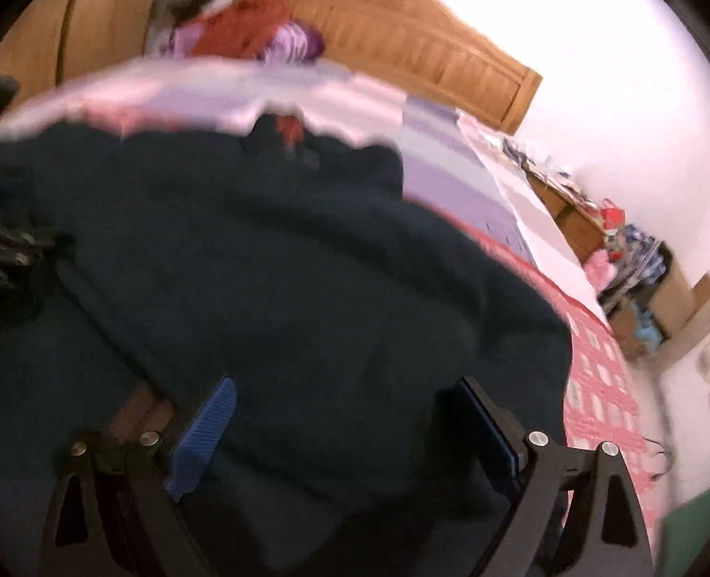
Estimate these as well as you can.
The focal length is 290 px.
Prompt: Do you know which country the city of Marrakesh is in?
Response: Morocco

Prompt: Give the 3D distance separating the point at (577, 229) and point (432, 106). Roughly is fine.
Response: About 120 centimetres

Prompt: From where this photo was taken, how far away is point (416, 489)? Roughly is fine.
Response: About 10 centimetres

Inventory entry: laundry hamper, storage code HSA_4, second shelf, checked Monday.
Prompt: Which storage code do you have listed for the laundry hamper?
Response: HSA_4

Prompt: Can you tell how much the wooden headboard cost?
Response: No, I can't tell its price.

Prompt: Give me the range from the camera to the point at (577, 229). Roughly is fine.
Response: About 144 centimetres

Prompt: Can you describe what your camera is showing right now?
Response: A dark piece of fabric, possibly a garment, is spread out in front of my gripper fingers on a bed with a patterned cover and a wooden headboard, with a cluttered area off to the right.

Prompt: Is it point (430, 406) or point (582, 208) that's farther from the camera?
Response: Point (582, 208)

